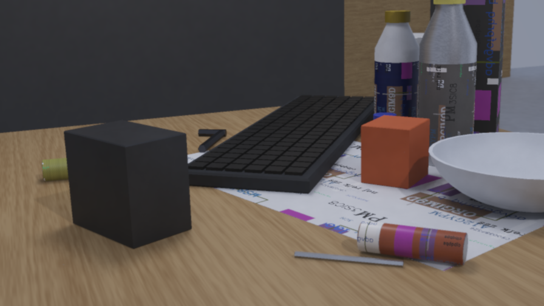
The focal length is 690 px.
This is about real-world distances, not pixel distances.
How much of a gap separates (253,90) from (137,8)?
23.8 cm

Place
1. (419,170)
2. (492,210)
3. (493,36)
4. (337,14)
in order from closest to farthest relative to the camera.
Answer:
(492,210) → (419,170) → (493,36) → (337,14)

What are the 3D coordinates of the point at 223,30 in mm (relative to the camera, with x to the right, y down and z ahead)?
(-81, -203, 1145)

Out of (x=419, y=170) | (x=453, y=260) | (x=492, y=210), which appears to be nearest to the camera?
(x=453, y=260)

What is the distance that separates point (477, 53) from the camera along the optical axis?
2.332 ft

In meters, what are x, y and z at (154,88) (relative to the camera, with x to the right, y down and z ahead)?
(-0.191, -0.105, 1.124)

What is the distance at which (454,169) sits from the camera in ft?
1.743

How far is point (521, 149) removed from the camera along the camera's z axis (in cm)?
63.4

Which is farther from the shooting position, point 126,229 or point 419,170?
point 419,170

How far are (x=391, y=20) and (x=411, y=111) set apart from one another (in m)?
0.110

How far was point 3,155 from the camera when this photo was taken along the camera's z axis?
0.779m

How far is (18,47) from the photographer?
1.036m

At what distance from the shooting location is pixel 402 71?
31.91 inches

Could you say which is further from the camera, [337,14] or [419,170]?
[337,14]

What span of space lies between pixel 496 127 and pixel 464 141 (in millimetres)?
115

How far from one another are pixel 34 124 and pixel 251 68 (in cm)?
36.4

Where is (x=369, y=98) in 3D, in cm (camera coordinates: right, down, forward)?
(13.9, -7.7, 98.2)

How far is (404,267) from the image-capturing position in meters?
0.446

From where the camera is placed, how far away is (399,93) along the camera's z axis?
2.679 feet

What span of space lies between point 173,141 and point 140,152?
0.097 feet

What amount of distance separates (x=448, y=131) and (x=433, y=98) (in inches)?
1.38

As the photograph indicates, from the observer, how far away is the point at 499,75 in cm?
72.3

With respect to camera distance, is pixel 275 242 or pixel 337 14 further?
pixel 337 14
